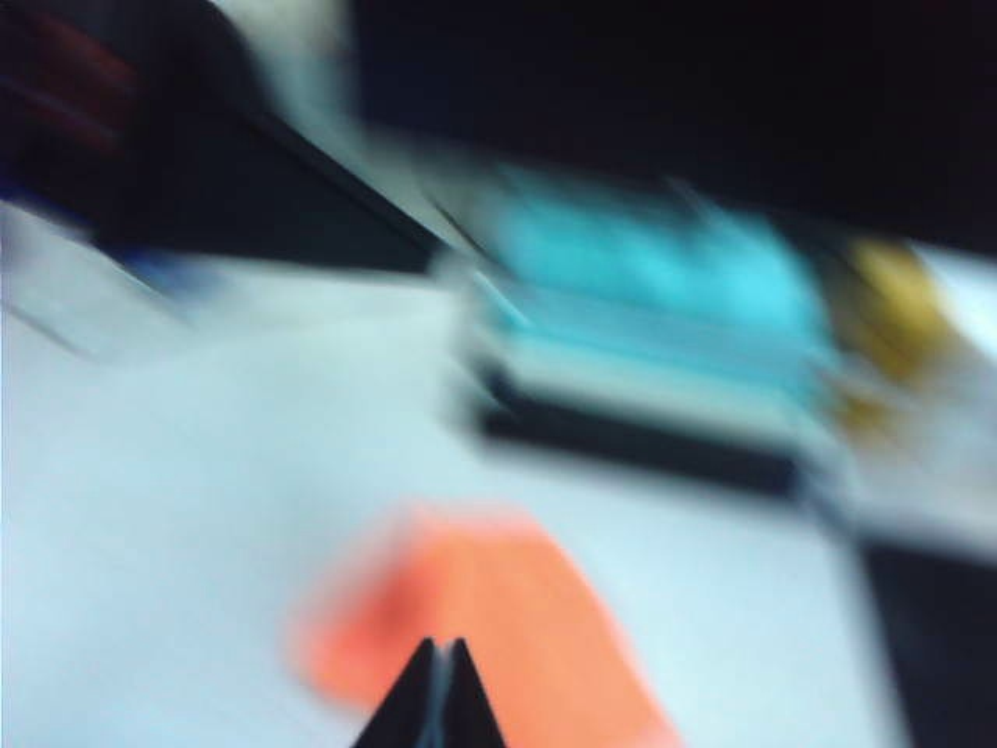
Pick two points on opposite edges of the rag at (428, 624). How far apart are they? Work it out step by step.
Physical size ≈ 21.4 cm
Opposite edges: (318, 615), (629, 643)
Size in the image = √((629 - 318)² + (643 - 615)²) = 312 px
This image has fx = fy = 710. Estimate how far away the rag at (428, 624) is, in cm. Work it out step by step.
Depth = focal length · physical size / size in the image = 710 · 21.4 / 312 = 48.7 cm
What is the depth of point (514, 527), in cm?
54.0
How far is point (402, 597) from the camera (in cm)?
44.5
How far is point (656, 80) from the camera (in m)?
0.453
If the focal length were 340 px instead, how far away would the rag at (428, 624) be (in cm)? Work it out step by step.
Depth = focal length · physical size / size in the image = 340 · 21.4 / 312 = 23.3 cm
